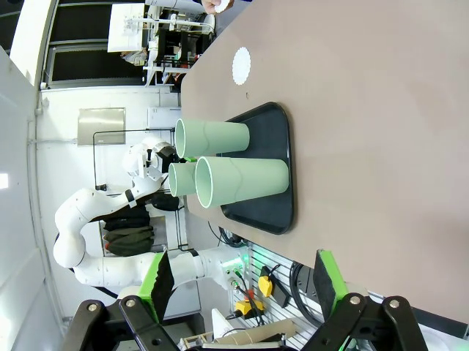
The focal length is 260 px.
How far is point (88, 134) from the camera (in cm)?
363.2
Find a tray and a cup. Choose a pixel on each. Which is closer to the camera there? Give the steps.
Tray: at (269, 213), depth ≈ 55.8 cm
Cup: at (227, 180), depth ≈ 41.7 cm
Comparison: 41.7 < 55.8
Closer: cup
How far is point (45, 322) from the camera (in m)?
2.72
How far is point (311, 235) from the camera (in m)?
0.44
